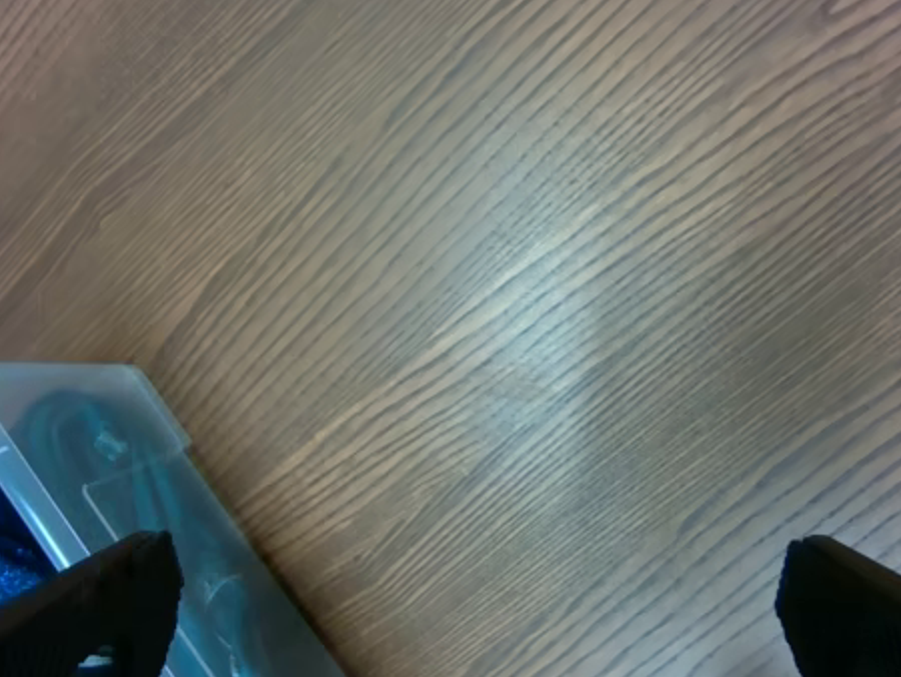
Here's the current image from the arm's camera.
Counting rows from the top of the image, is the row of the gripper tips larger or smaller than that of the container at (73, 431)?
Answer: larger
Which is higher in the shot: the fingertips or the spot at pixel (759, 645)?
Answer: the fingertips
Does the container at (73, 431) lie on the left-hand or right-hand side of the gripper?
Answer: left
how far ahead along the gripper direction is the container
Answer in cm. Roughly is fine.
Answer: around 22 cm
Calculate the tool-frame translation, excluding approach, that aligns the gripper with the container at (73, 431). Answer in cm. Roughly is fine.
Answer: left 22 cm, then down 12 cm
